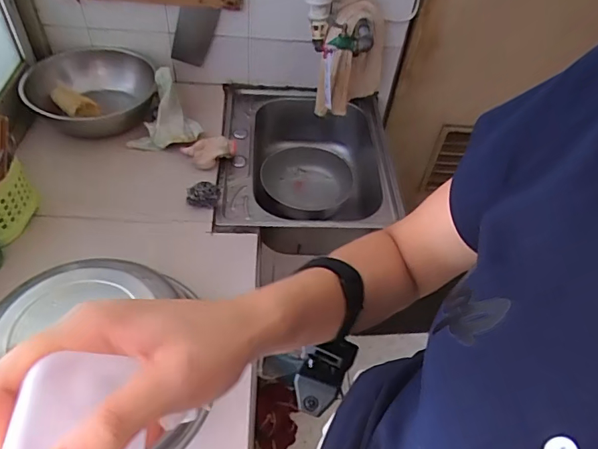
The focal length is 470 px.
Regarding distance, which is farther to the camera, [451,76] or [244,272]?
[451,76]

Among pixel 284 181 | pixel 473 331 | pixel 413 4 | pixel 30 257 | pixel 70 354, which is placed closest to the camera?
pixel 70 354

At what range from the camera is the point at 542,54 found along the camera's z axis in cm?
119.0

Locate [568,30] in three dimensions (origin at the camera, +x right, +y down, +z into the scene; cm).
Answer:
(67.2, -48.4, 117.1)

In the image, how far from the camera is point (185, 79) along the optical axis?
122.0 centimetres

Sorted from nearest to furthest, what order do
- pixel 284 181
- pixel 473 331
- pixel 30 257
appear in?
pixel 473 331
pixel 30 257
pixel 284 181

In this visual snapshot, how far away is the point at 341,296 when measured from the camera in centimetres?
33.7

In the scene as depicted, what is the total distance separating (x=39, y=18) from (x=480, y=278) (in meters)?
1.304

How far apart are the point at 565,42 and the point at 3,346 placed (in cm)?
136.1

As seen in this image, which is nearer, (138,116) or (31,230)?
(31,230)

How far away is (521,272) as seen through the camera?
0.766 ft

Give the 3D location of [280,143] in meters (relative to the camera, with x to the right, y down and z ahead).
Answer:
(-0.051, -0.218, 1.267)

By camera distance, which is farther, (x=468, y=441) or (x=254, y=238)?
(x=254, y=238)

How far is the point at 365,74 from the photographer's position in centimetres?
109.4

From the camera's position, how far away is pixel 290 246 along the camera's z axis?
106.0cm

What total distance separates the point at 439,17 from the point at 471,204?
2.934 feet

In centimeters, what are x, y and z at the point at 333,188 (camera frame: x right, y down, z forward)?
(9.0, -9.4, 123.3)

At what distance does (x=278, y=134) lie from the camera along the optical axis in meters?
1.242

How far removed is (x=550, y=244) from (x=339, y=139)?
3.578ft

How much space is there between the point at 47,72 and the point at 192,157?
1.409 ft

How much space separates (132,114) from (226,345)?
903mm

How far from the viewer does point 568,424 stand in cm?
18.5

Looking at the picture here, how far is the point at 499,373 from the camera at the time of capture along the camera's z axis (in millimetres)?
212
